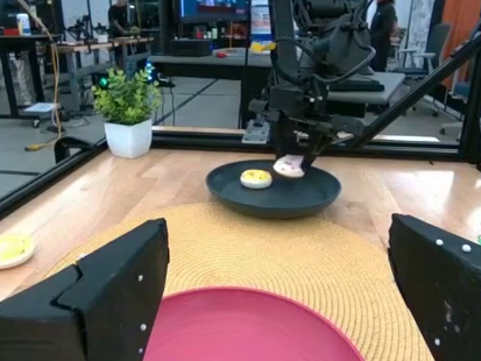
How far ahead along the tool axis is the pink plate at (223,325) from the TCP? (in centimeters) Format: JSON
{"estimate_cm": 15.2}
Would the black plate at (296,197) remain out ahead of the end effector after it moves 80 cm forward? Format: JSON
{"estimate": false}
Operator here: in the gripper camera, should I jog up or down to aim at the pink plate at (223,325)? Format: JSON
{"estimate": "down"}
